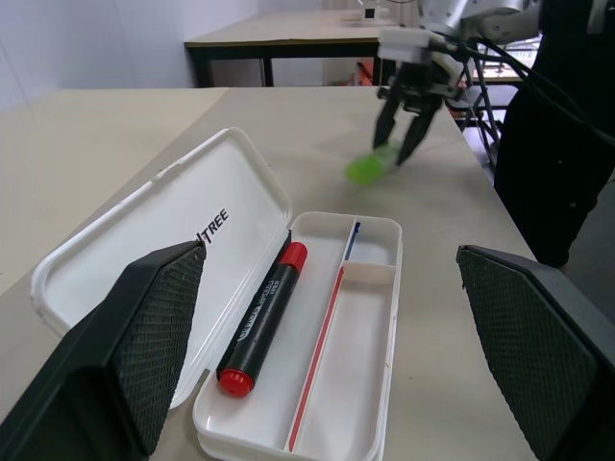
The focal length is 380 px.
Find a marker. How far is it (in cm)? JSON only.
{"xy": [242, 369], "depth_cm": 18.9}
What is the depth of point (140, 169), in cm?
44.4
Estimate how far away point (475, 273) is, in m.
0.094
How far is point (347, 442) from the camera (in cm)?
17.6
